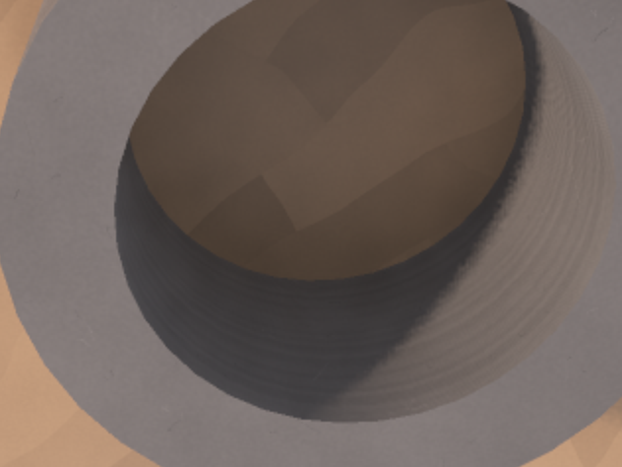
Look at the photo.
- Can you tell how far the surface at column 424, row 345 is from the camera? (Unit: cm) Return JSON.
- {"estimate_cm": 20.8}
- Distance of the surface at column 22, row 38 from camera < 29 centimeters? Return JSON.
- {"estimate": true}
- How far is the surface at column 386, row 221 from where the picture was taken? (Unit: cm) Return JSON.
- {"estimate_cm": 23.0}
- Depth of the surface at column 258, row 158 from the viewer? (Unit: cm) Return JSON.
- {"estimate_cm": 22.1}
